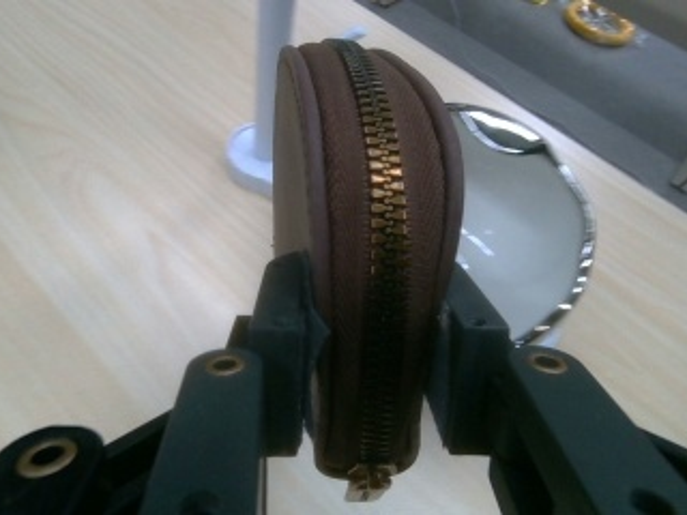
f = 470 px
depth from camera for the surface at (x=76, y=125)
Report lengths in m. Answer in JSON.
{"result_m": 0.332}

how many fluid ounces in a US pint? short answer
16 fluid ounces

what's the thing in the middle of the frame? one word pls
Pouch

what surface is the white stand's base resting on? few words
A light wood-look tabletop

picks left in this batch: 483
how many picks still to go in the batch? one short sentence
There are 483 picks left in this batch.

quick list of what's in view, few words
Gripper, zipped brown pouch, silver-rimmed oval item, white stand, table

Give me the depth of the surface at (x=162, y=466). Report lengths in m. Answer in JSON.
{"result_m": 0.050}

